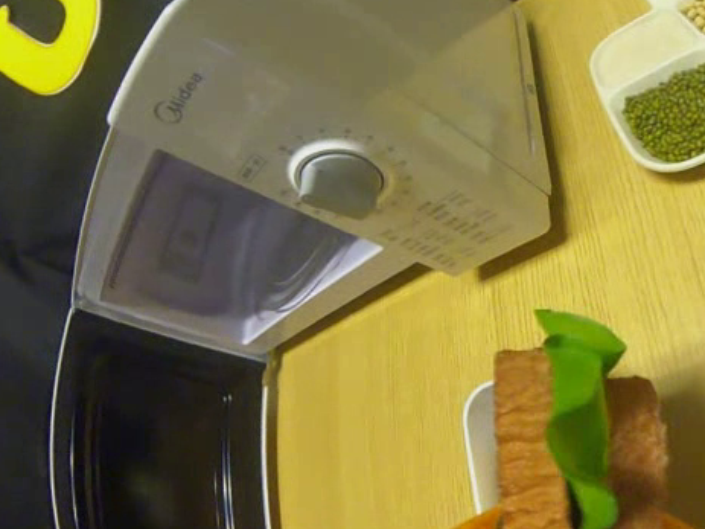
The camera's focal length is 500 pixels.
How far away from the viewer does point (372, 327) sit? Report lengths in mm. approximately 420mm
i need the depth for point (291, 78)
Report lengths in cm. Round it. approximately 18cm
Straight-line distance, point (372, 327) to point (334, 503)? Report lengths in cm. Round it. approximately 19cm
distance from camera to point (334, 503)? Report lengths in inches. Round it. approximately 16in
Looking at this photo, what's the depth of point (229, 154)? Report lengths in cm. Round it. approximately 22cm
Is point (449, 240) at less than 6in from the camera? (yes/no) no
